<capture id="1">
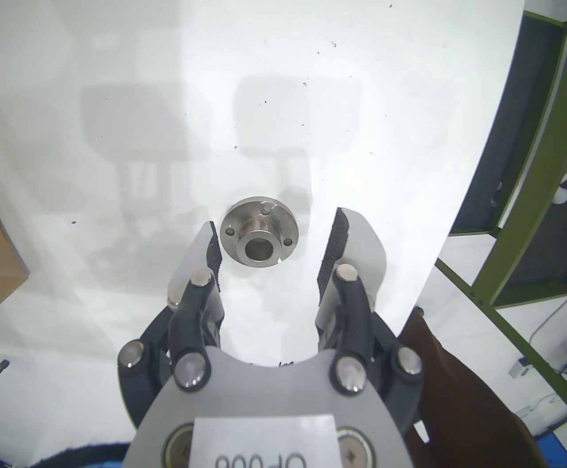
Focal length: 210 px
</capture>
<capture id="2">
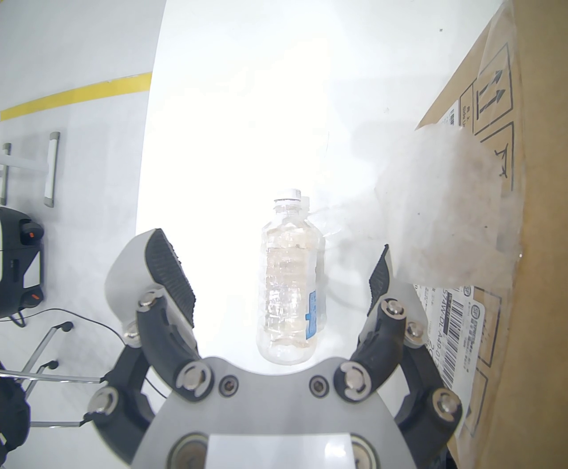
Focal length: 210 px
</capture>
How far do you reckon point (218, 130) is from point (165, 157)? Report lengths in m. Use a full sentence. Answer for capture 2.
From point (218, 130) to point (165, 157) it is 0.094 meters.

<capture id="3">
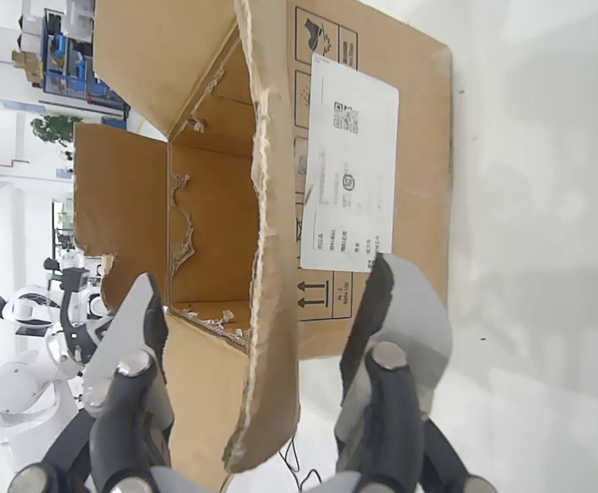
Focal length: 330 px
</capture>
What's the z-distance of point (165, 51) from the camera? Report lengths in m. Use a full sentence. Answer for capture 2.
The camera is separated from point (165, 51) by 0.307 meters.

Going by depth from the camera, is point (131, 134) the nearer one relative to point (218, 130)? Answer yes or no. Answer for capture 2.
No.

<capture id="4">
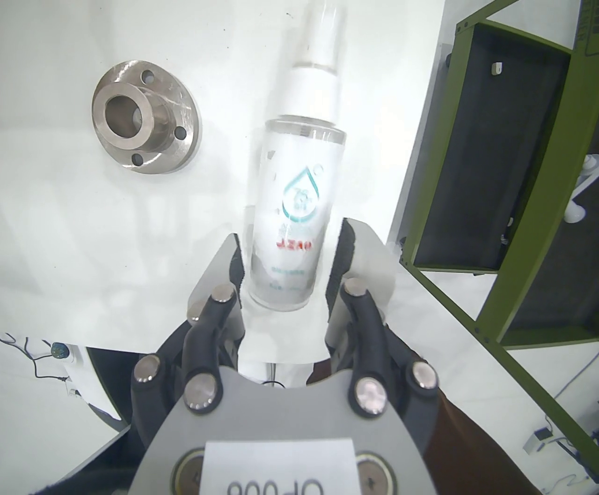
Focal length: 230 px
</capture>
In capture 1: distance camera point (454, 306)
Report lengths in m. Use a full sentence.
The estimated depth of point (454, 306) from the camera is 1.116 meters.

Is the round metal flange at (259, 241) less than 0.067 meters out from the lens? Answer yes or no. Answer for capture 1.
No.

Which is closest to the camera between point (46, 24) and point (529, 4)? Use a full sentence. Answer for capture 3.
In the comparison between point (46, 24) and point (529, 4), the closer to the camera is point (529, 4).

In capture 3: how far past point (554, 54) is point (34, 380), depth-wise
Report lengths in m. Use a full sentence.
The range offset of point (34, 380) beyond point (554, 54) is 0.198 meters.

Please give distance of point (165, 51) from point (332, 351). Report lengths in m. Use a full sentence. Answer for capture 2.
The vector from point (165, 51) to point (332, 351) has a length of 0.489 meters.

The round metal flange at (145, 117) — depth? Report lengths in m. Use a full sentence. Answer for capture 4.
The round metal flange at (145, 117) has a depth from the camera of 0.102 meters.

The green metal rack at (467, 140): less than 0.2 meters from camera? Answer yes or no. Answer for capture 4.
No.

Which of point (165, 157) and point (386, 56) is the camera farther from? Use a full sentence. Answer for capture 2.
Ranking point (165, 157) and point (386, 56) by depth, the farther comes out as point (165, 157).

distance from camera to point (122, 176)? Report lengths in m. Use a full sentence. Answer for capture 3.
The depth at point (122, 176) is 0.406 meters.

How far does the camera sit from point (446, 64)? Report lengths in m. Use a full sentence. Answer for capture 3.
The range from the camera to point (446, 64) is 0.281 meters.

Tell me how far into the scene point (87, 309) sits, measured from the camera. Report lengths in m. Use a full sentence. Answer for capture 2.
The depth of point (87, 309) is 1.164 meters.

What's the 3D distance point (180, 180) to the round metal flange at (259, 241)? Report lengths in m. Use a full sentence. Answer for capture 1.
In the real scene, point (180, 180) and the round metal flange at (259, 241) are separated by 0.064 meters, point to point.

